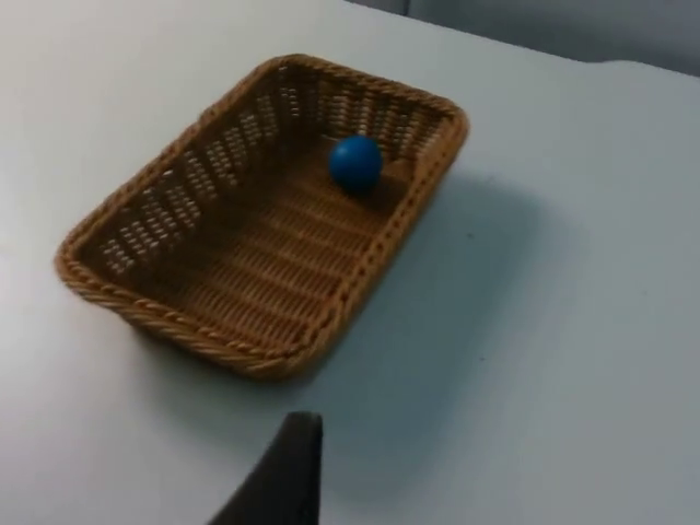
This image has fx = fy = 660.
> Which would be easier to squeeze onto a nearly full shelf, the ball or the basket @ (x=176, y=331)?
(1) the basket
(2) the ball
2
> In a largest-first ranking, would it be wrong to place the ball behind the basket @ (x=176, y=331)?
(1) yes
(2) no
2
